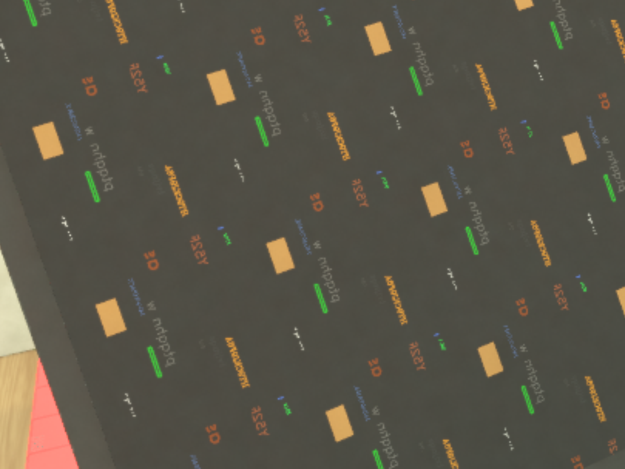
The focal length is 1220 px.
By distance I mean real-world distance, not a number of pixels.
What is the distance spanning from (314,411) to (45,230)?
0.309ft

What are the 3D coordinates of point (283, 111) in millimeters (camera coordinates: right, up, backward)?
(-9, 37, -367)

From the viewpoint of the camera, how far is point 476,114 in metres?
0.386

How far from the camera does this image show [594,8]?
0.402 m

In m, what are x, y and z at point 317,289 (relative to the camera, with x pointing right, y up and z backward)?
(0.001, -0.016, -0.366)

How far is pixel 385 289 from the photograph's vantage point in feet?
1.221

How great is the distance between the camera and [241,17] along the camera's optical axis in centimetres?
36.5

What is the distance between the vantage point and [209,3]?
36.3cm

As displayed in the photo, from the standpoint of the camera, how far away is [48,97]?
34.7 centimetres

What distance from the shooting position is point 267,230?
0.363 meters

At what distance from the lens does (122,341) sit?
13.68 inches

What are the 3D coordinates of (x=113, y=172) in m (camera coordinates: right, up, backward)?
(-0.057, 0.018, -0.350)

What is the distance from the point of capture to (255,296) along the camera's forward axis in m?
0.360
